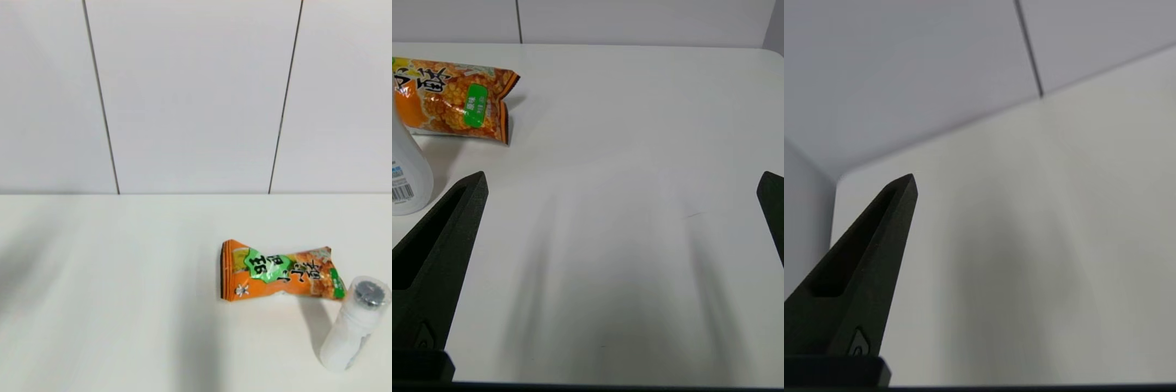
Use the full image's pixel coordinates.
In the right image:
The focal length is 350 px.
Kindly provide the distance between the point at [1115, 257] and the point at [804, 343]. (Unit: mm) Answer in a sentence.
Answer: As the crow flies, the point at [1115, 257] to the point at [804, 343] is 365 millimeters.
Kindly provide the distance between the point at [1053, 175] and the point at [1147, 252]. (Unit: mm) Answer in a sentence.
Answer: As the crow flies, the point at [1053, 175] to the point at [1147, 252] is 167 millimeters.
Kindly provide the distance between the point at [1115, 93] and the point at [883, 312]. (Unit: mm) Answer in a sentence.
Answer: As the crow flies, the point at [1115, 93] to the point at [883, 312] is 538 millimeters.
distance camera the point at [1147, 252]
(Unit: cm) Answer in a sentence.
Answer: The estimated depth of the point at [1147, 252] from the camera is 37 centimeters.
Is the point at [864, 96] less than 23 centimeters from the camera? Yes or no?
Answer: No
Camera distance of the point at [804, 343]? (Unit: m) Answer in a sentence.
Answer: In camera coordinates, the point at [804, 343] has a depth of 0.07 meters.
